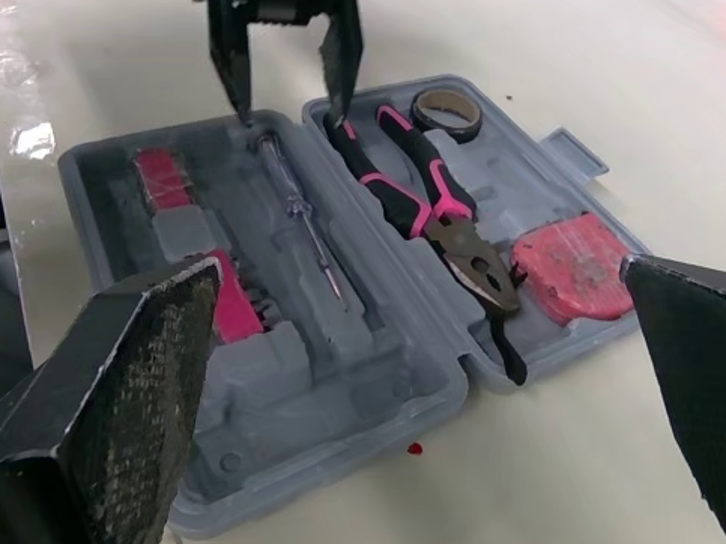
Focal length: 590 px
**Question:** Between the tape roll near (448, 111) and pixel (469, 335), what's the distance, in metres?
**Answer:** 0.164 metres

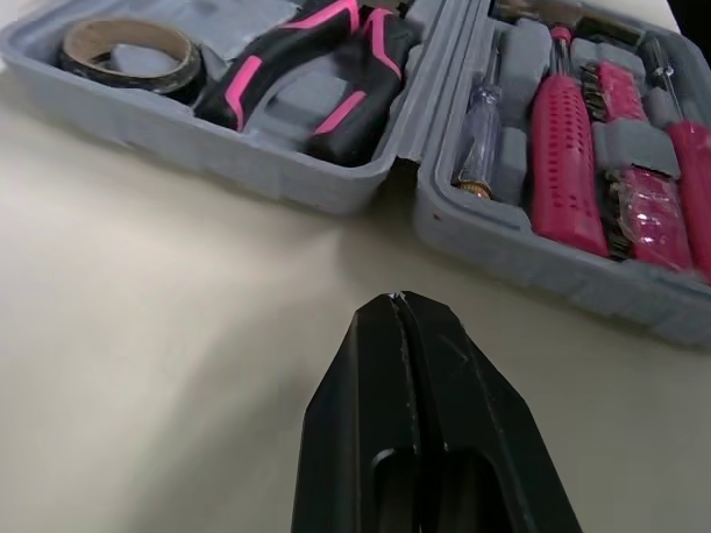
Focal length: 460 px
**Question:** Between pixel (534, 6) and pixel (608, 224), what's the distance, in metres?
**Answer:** 0.149 metres

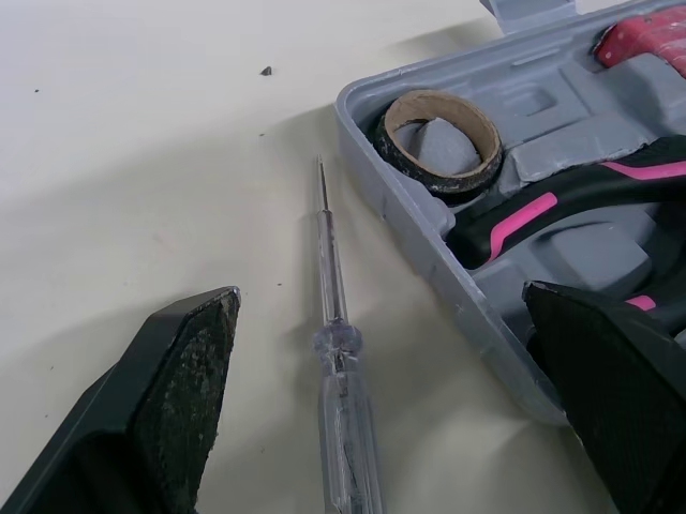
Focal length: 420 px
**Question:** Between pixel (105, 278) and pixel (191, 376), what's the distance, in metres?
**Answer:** 0.061 metres

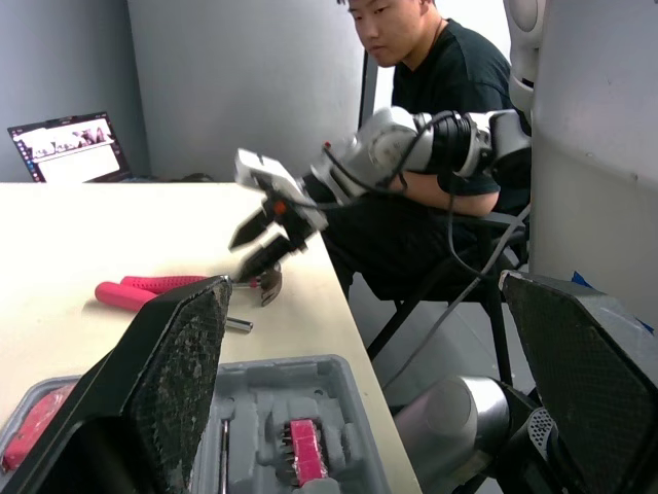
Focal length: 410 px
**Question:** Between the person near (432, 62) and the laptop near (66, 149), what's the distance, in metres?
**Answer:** 0.897 metres

